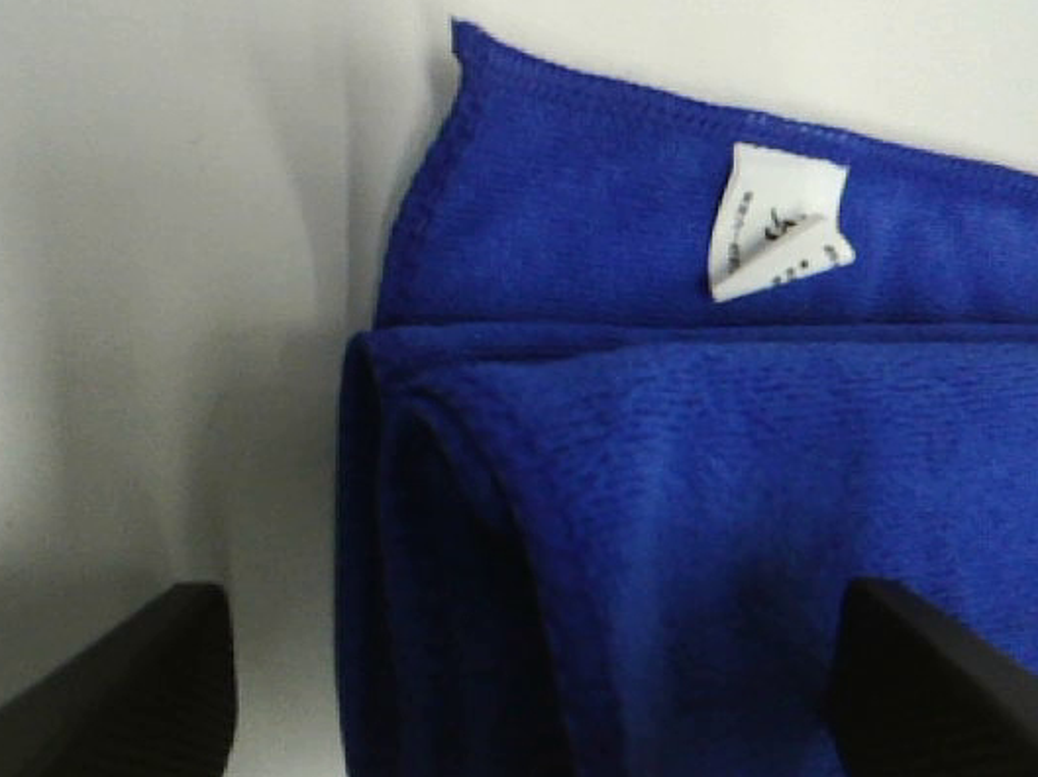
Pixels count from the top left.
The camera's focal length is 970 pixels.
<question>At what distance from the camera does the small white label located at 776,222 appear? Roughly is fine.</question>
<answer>17 cm</answer>
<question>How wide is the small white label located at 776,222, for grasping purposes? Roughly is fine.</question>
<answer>2 cm</answer>
